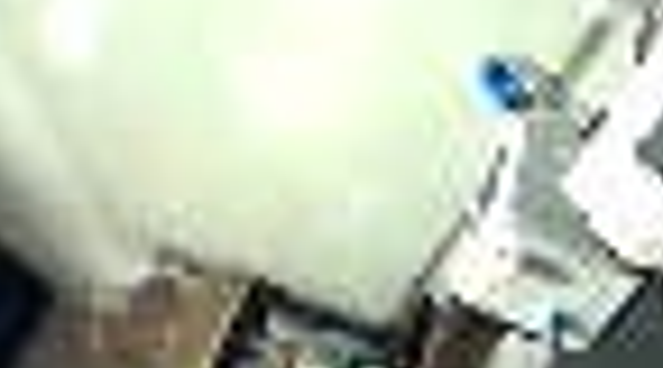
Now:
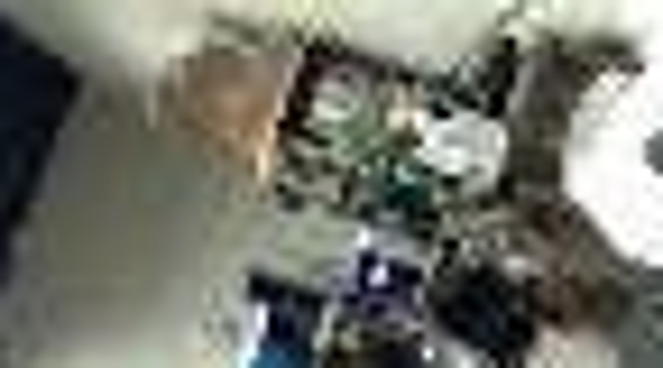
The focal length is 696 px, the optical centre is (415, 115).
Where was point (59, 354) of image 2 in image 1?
out of view
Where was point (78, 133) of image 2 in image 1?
[34, 349]
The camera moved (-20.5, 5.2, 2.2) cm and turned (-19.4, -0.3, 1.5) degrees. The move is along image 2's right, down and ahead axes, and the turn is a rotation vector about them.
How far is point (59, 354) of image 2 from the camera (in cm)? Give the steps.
Match in image 1: out of view, so can't triangulate
Depth by eye ≈ 578.0 cm
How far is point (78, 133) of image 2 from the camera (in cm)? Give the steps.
Match in image 1: (34, 349)
Lens distortion: too large to triangulate
Depth by eye ≈ 656.2 cm
